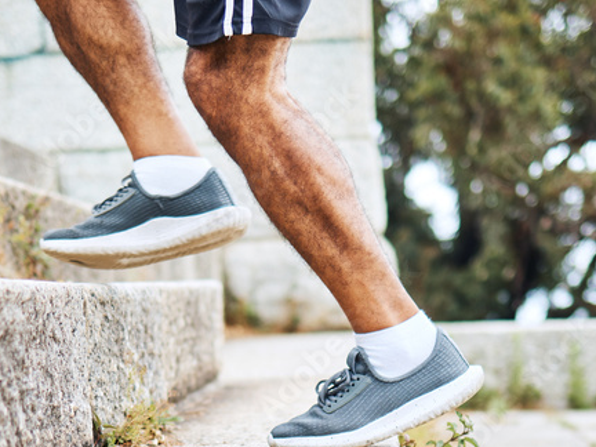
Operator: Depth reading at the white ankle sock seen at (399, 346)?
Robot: 1.69 meters
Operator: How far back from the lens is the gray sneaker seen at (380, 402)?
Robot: 1.69 meters
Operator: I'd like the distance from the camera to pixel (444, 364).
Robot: 1.70 meters
